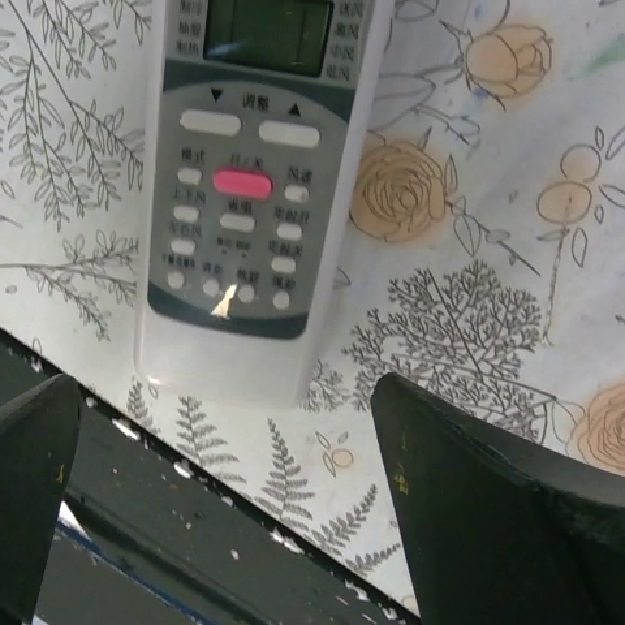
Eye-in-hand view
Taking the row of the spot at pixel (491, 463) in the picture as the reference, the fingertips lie above it.
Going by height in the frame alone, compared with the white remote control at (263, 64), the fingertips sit lower.
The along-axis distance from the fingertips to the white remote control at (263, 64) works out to 0.044 metres.
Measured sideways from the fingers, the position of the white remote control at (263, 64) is 0.009 metres to the right.
